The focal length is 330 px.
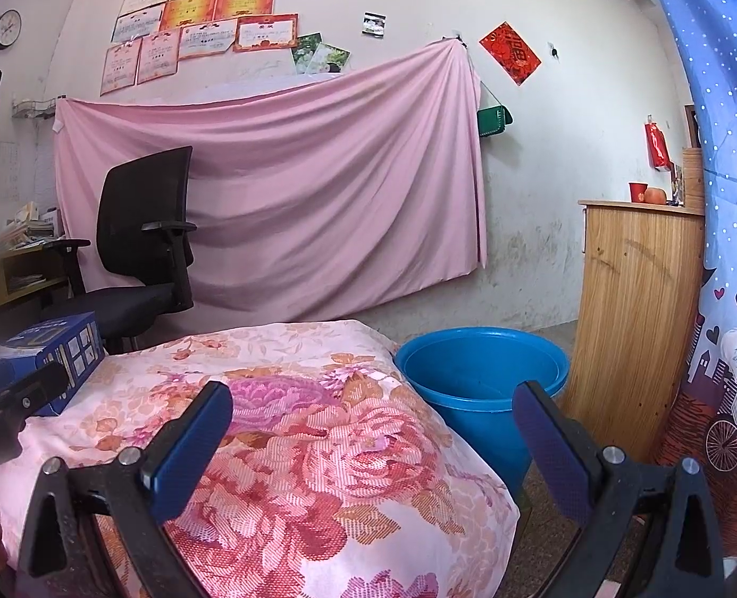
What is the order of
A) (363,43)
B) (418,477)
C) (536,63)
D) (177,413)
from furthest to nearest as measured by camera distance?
(536,63) → (363,43) → (177,413) → (418,477)

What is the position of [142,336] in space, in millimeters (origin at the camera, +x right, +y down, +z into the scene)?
(-890, 152, 1056)

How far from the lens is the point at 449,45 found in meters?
1.151

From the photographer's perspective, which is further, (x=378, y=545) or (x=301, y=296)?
(x=301, y=296)

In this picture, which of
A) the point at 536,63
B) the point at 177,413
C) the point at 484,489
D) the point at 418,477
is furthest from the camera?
the point at 536,63

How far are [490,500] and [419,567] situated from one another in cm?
9.7

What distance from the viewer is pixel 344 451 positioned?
0.206m

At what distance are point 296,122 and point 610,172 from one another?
6.323ft

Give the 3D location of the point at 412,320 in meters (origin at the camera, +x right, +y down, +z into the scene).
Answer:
(0.196, 0.096, 1.449)

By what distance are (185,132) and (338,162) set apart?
0.613 metres

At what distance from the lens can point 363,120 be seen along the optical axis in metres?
1.157

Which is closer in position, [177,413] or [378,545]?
[378,545]

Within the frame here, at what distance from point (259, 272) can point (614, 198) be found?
7.060 feet

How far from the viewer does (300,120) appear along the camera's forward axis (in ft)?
3.549

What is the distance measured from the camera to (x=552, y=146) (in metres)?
1.427

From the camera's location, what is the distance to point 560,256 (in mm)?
1595

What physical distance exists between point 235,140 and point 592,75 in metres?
2.210

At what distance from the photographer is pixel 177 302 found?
840 millimetres

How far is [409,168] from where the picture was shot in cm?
122.1

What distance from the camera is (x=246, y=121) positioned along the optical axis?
1.025 meters

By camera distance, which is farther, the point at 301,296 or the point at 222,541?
the point at 301,296

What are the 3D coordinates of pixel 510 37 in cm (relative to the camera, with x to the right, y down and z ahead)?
(77.7, -142.6, 122.4)

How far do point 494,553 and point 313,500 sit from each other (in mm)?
121
